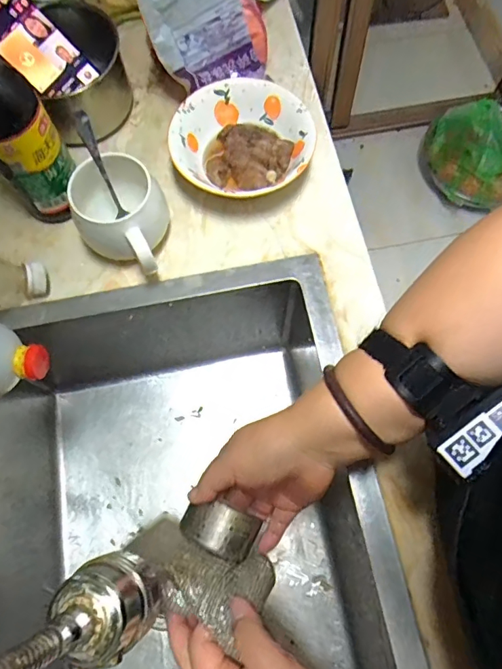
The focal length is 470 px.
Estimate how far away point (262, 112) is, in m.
0.491
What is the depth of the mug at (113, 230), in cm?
47.0
